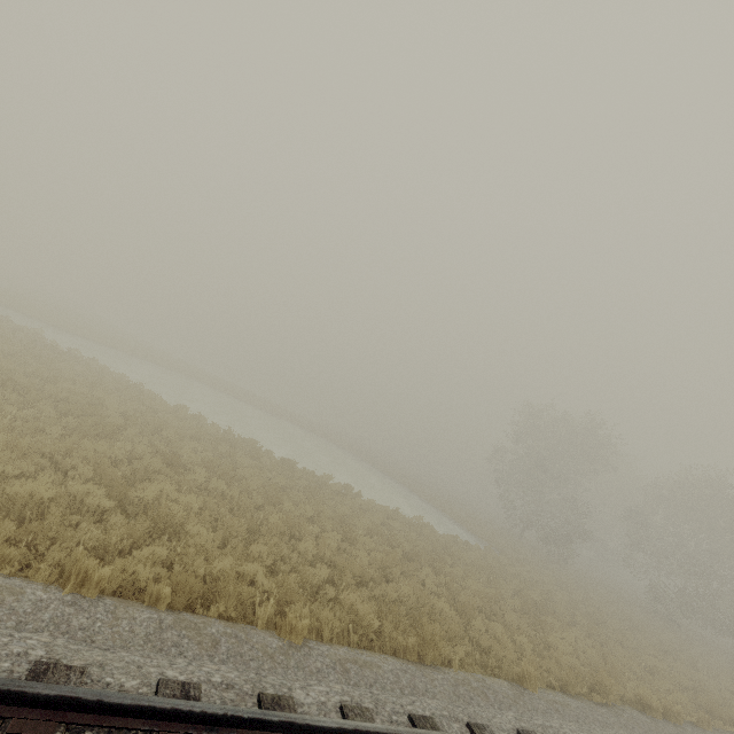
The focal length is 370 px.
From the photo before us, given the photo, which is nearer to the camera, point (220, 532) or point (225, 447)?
point (220, 532)

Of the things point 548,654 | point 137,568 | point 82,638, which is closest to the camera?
point 82,638

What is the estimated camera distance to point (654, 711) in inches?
377

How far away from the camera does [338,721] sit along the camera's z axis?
3.94 meters

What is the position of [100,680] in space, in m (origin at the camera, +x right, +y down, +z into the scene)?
(-2.48, 2.92, 3.41)

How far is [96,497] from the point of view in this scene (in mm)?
6934

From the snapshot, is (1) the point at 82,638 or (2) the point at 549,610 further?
(2) the point at 549,610

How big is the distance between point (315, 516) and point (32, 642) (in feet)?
30.2

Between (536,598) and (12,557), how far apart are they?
1743 centimetres

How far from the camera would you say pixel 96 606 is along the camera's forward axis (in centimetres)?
440

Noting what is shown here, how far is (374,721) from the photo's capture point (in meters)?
4.42

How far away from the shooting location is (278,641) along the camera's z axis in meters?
5.31

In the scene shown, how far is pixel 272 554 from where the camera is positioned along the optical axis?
328 inches

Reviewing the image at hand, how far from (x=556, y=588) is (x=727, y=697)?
7.20 metres

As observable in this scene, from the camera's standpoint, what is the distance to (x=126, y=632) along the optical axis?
4.24 meters

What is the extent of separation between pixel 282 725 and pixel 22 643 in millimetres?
2570

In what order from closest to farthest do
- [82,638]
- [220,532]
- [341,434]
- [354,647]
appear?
1. [82,638]
2. [354,647]
3. [220,532]
4. [341,434]

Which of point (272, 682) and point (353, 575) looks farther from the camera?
point (353, 575)

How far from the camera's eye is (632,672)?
1281 cm

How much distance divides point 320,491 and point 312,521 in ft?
10.3

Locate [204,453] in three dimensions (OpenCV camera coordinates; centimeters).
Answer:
(-582, 310, 1316)

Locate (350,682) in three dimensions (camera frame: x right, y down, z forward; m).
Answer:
(-0.24, 4.47, 5.20)
